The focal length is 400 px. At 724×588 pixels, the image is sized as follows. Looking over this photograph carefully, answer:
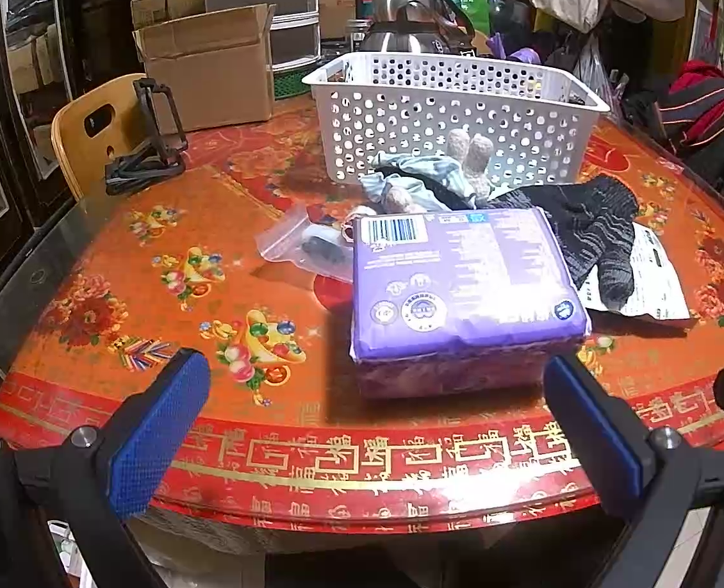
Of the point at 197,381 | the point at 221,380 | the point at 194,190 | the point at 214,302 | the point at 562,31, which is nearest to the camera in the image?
the point at 197,381

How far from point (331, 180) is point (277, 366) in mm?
252

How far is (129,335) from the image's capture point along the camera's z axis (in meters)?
0.269

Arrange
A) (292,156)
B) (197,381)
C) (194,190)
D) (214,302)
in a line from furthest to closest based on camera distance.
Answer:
(292,156) → (194,190) → (214,302) → (197,381)

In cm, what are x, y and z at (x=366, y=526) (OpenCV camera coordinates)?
(0.1, 12.4, 18.2)

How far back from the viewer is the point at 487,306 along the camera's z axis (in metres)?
0.183

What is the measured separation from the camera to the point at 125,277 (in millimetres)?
319

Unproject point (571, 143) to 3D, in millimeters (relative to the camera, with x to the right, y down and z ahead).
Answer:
(196, -135, 310)

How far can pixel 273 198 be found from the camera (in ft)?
1.339

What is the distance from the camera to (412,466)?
20.2 centimetres

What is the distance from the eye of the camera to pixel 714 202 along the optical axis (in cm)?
38.8

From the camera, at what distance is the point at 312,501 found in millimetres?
188

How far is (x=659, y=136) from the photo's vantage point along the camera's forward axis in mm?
704

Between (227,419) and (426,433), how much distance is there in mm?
119

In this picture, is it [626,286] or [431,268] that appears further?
[626,286]

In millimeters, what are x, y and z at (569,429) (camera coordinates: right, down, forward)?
(54, 38, 90)

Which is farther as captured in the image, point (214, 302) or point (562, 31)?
point (562, 31)

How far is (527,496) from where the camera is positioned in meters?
0.182

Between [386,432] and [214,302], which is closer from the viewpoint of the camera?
[386,432]

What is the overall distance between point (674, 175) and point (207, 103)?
2.500ft

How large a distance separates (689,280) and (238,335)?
1.331 feet

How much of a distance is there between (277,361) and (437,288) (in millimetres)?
123

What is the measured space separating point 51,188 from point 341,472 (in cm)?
90.4
